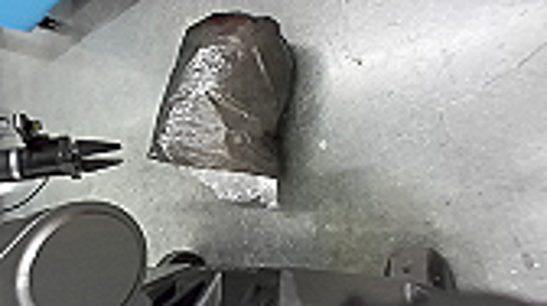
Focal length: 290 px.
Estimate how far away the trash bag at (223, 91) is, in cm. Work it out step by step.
True size ≈ 21.7 cm
Opposite edges: (171, 83), (287, 101)
Apparent size = sqrt((287 - 171)^2 + (101 - 83)^2) = 117 px
Distance from the camera = focal length * true size / apparent size = 290 * 21.7 / 117 = 53.8 cm
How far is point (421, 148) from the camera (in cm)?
50.0
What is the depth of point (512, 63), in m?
0.432
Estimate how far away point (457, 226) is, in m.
0.467
